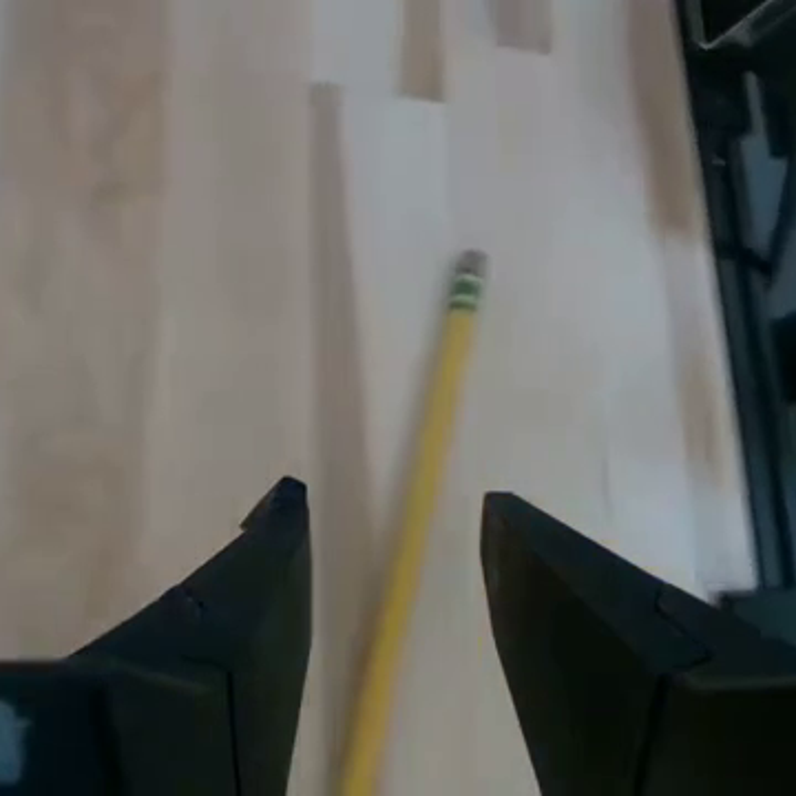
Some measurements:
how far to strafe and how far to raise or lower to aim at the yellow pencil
27 mm right and 14 mm up, then it's aligned.
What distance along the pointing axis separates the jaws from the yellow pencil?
About 119 mm, forward only.
